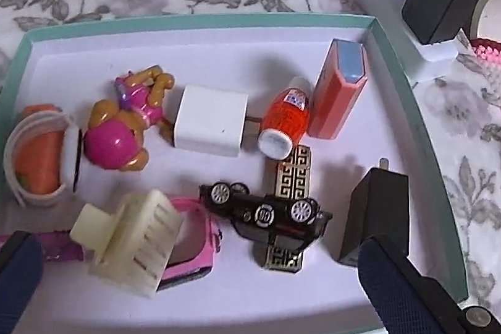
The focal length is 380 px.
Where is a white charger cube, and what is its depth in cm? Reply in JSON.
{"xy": [211, 120], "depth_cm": 23.6}
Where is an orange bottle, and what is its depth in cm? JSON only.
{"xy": [286, 113], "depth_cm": 22.8}
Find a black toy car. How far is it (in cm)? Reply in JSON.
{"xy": [265, 214], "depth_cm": 18.6}
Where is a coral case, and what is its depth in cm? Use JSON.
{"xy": [341, 88], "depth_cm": 20.5}
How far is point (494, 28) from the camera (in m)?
0.323
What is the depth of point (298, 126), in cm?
22.6
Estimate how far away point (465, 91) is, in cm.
28.4
